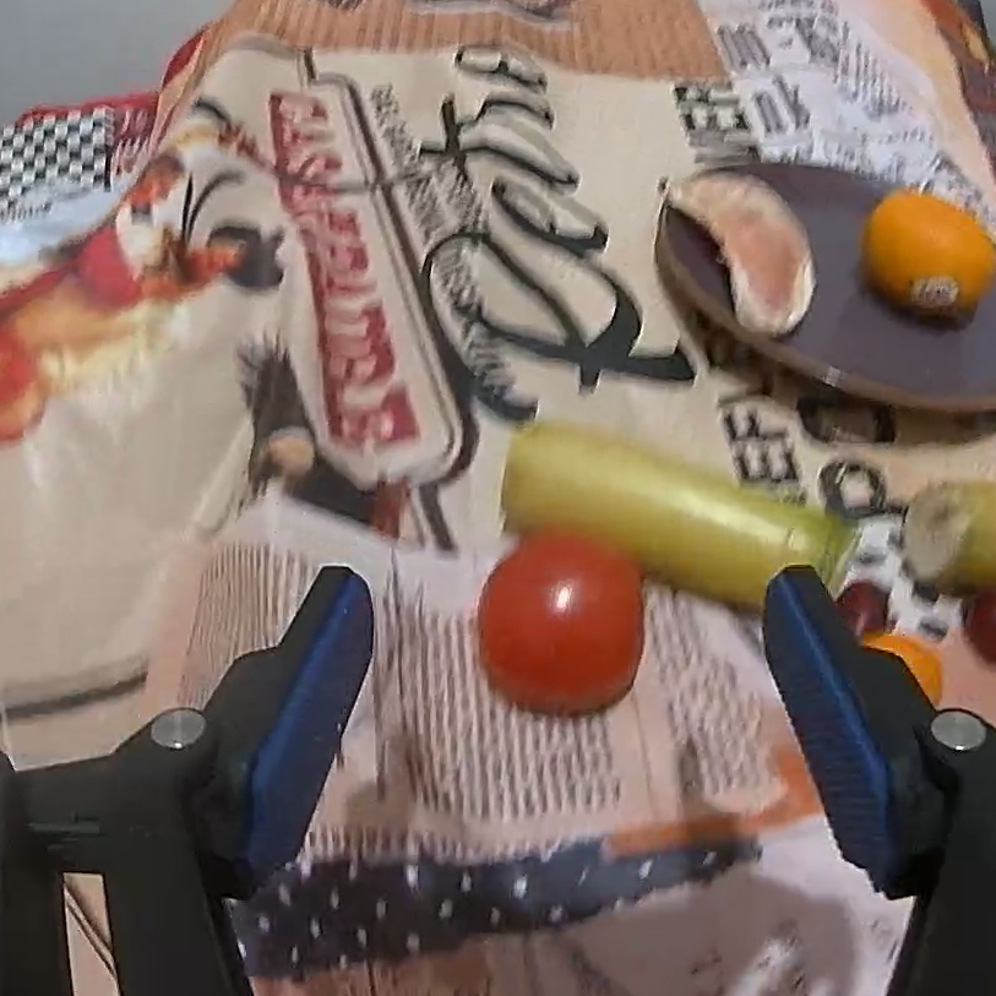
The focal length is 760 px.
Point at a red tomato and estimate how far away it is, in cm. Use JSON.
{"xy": [559, 616], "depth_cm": 18.1}
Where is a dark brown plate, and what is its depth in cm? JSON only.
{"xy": [852, 341], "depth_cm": 29.1}
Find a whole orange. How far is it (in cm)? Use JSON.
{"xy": [926, 251], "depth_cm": 29.0}
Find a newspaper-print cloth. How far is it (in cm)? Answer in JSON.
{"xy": [539, 954], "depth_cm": 14.5}
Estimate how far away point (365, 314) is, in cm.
30.3
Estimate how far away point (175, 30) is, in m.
1.108
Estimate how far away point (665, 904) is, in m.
0.154
